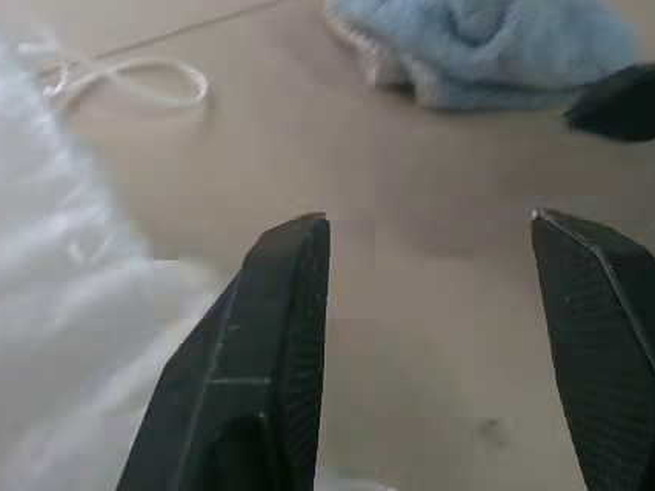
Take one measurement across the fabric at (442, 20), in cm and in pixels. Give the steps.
Physical span: about 14.1 cm
Opposite edges: (332, 20), (621, 20)
Span in the image = 621 - 332 = 289 px
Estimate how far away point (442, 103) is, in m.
0.268
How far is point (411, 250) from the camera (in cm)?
20.5
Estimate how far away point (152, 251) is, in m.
0.178
